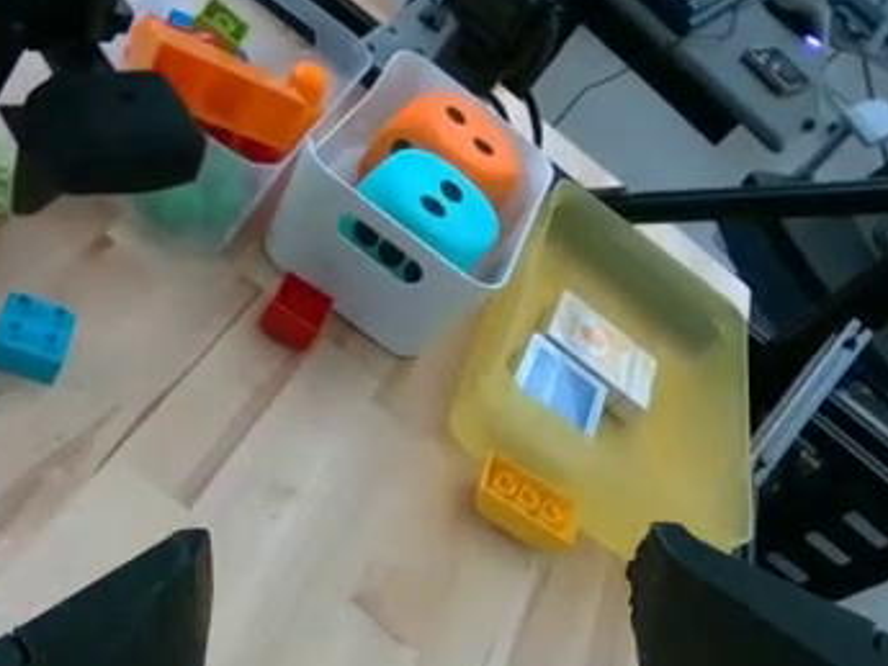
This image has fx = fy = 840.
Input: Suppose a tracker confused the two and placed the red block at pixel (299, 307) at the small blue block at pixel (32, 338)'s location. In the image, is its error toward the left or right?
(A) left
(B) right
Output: A
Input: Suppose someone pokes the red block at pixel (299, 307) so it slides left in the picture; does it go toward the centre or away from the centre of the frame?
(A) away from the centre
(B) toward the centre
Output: A
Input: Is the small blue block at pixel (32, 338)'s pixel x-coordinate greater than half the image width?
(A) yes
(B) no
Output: B
